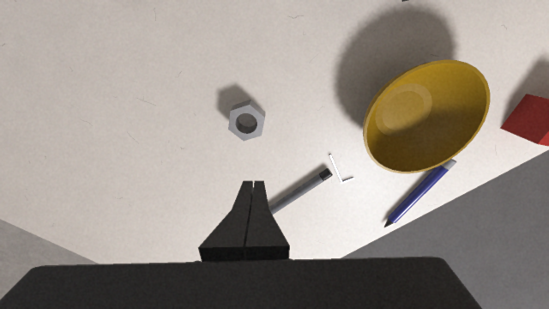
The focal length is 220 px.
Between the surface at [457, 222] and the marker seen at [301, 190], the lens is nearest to the marker seen at [301, 190].
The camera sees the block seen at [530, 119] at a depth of 9.6 inches.
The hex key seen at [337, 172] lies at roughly 11.7 inches from the camera.
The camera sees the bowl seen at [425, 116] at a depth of 10.2 inches.
